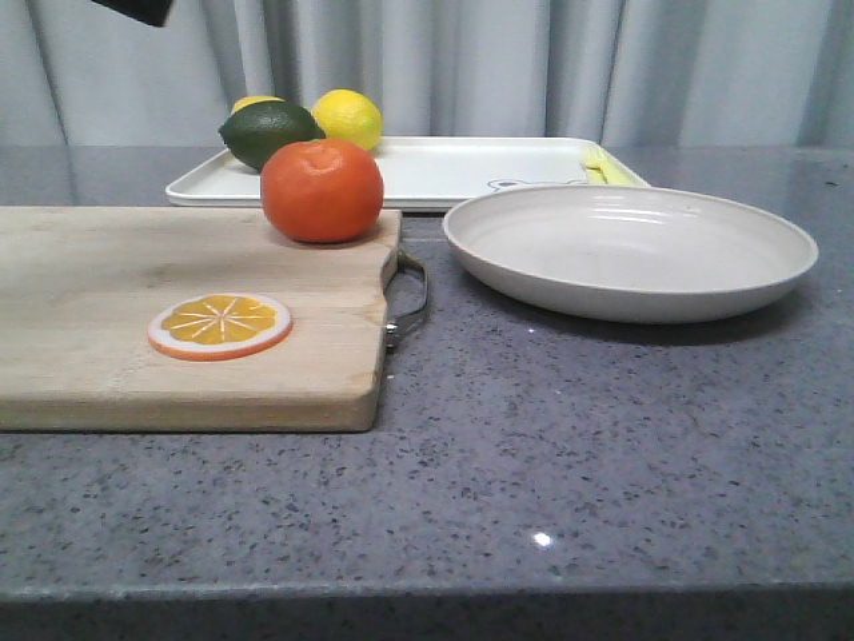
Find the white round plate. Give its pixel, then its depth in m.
(721, 254), 0.396 m
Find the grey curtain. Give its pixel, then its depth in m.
(622, 72), 0.734 m
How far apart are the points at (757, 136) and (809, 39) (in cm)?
11.1
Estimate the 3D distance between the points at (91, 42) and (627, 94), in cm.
60.6
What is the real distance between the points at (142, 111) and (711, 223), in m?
0.62
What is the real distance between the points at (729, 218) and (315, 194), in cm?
25.5
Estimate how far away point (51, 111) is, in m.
0.73
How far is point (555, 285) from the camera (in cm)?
29.4
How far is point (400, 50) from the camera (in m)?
0.72
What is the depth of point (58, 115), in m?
0.74
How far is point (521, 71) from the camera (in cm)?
72.5
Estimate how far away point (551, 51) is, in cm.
76.9
